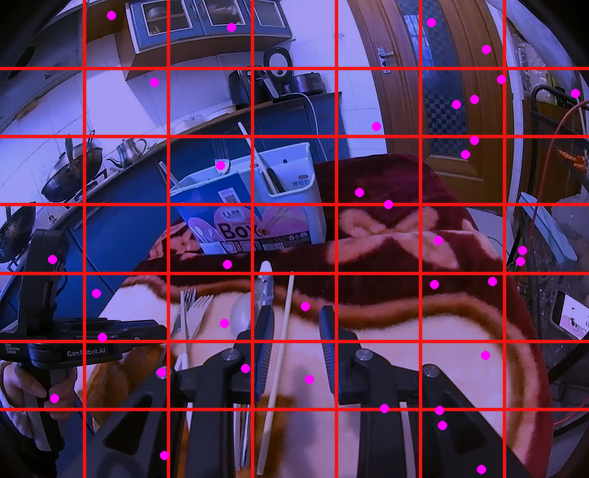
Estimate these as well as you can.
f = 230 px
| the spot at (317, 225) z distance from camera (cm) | 26.6 |
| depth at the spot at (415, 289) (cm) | 17.5 |
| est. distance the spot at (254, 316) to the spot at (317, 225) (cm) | 13.3 |
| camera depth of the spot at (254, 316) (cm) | 19.2 |
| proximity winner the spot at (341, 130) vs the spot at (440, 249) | spot at (440, 249) |
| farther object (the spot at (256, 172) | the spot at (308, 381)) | spot at (256, 172) |
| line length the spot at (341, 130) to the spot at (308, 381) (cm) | 157.4 |
